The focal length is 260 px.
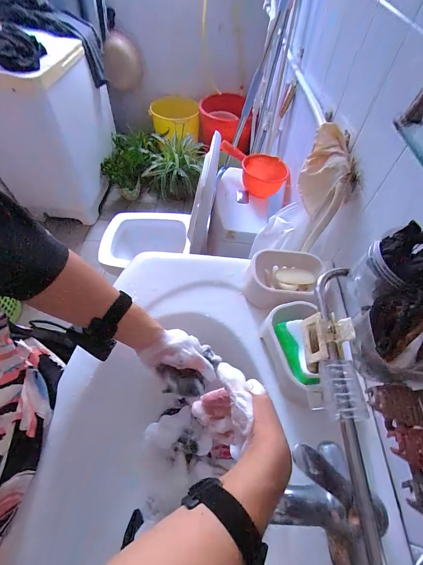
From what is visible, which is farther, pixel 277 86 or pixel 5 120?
pixel 277 86

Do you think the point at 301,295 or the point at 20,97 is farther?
the point at 20,97

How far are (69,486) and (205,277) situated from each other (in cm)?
43.8

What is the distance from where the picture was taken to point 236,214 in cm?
120.3

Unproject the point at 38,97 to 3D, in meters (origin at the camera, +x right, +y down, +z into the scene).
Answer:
(-0.741, -0.790, 1.129)

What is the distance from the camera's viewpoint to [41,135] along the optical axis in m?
1.247

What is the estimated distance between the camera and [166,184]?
1.858m

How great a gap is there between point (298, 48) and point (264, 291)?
3.785 feet

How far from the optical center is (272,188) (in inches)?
39.65

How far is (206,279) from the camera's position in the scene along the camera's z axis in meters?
0.563

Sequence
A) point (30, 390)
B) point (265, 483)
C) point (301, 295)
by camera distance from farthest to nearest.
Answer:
point (301, 295)
point (30, 390)
point (265, 483)

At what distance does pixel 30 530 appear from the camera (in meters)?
0.400

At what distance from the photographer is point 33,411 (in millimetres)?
356

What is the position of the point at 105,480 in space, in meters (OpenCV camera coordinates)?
(-0.184, 0.341, 0.456)

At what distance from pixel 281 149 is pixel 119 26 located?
152.9 centimetres

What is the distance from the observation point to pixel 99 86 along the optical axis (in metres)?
1.510

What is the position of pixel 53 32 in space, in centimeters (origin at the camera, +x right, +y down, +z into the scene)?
(-77.0, -121.7, 128.8)

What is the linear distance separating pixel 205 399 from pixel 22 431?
0.235 m

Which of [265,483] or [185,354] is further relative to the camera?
[185,354]

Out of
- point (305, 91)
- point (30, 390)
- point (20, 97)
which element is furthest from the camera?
point (20, 97)

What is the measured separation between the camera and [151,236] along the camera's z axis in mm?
1316

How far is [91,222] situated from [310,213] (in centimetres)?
164.4

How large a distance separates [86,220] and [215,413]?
5.846ft
